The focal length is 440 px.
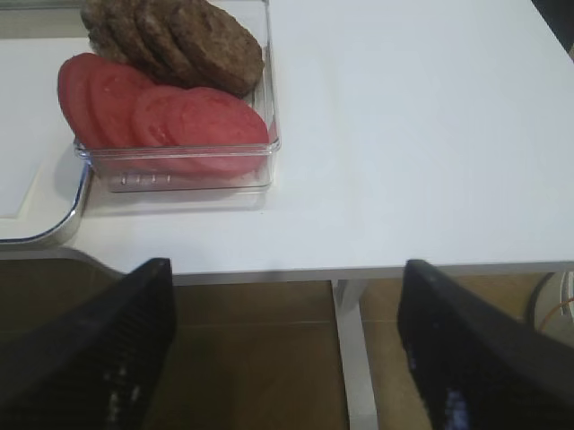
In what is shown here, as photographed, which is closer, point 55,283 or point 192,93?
point 192,93

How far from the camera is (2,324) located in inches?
41.94

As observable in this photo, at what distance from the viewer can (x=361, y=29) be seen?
45.5 centimetres

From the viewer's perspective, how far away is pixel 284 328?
106.7 centimetres

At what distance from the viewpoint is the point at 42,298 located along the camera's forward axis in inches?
43.53

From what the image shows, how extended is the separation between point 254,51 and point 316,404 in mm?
826

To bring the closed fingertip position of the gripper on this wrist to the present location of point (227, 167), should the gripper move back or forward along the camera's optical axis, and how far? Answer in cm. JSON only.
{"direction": "forward", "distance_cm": 18.5}

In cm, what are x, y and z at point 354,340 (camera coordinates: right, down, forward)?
(15.1, 32.2, 101.7)

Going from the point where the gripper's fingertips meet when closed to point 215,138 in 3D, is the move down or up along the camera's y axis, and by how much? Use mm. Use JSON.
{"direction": "up", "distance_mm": 72}

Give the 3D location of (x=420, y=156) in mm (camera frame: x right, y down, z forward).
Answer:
(106, -37, 355)

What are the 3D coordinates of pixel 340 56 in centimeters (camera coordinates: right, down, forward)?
(4.9, -14.1, 42.7)

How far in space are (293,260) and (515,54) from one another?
325mm

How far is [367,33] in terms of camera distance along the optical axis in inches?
17.74

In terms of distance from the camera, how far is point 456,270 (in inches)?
11.91

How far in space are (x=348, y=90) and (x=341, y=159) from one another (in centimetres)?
8.3

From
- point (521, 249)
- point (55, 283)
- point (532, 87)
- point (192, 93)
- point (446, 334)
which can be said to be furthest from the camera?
point (55, 283)

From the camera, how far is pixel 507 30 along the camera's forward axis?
0.463m

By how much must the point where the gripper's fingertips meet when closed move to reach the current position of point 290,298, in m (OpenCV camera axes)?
(0.002, 0.221, 0.987)

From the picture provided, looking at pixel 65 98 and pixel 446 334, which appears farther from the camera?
pixel 65 98

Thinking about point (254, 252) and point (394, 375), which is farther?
point (394, 375)

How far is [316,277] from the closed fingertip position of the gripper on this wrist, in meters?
0.180

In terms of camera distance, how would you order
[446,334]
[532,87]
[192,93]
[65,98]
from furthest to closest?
[532,87], [192,93], [65,98], [446,334]

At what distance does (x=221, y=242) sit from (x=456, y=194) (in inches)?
7.09

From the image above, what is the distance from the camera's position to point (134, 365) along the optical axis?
0.096 m

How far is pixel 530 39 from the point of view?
0.456 m

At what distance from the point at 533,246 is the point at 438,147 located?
0.105 metres

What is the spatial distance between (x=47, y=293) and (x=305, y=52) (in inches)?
39.50
